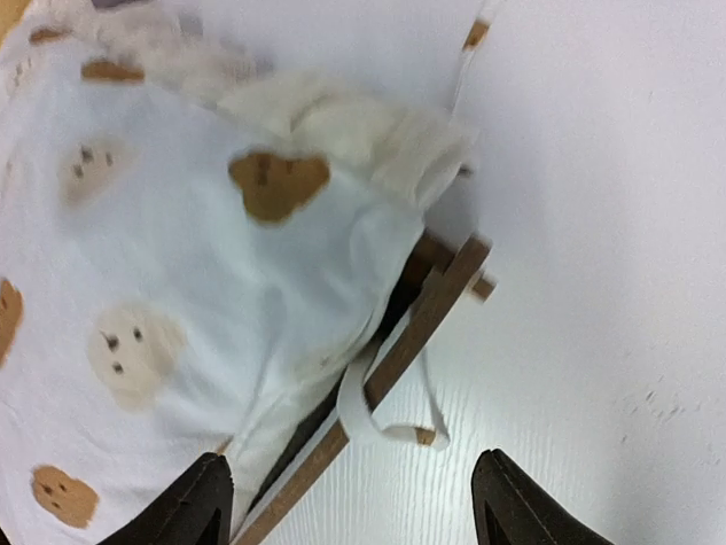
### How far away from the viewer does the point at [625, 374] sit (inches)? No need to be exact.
9 in

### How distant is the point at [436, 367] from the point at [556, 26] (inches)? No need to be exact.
11 in

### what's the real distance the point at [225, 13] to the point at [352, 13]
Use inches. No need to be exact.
5 in

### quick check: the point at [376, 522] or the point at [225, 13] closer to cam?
The point at [376, 522]

